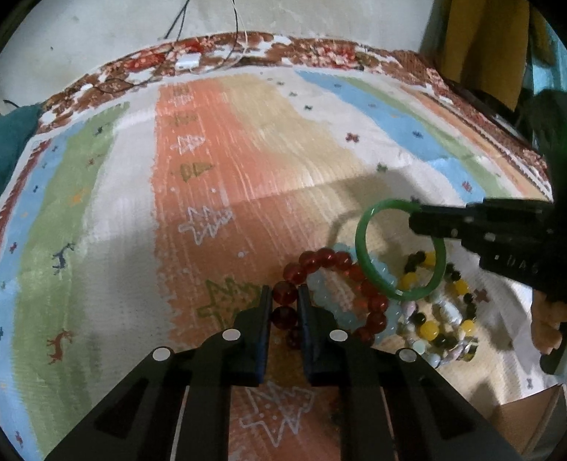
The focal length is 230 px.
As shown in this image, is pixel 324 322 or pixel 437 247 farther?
pixel 437 247

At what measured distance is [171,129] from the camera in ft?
0.84

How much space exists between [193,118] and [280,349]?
30.4 centimetres

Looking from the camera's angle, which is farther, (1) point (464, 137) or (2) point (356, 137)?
(1) point (464, 137)

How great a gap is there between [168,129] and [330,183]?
0.22 meters

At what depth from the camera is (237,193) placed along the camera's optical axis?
188 mm

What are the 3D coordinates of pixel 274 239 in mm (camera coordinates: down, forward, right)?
(7, 163, -6)

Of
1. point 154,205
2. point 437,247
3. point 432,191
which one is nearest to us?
point 437,247

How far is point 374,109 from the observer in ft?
1.16

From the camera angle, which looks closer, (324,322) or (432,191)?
(324,322)

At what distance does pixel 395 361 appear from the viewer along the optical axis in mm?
59

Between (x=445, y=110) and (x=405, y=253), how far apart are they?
0.72 meters

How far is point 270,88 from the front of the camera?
36.5 centimetres

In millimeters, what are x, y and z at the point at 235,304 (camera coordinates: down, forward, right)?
(45, 130, -29)

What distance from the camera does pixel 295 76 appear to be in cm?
43.8

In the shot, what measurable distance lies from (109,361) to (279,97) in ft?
1.34

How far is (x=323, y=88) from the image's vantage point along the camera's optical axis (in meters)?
0.40

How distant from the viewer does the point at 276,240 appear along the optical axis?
0.16m

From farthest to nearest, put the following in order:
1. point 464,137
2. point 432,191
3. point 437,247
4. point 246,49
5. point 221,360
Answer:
point 246,49 → point 464,137 → point 432,191 → point 437,247 → point 221,360

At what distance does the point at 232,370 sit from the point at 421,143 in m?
0.38

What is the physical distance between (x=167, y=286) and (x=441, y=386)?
152mm

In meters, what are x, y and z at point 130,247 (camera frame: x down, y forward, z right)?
(0.012, 0.145, -0.117)

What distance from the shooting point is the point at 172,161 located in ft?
0.69
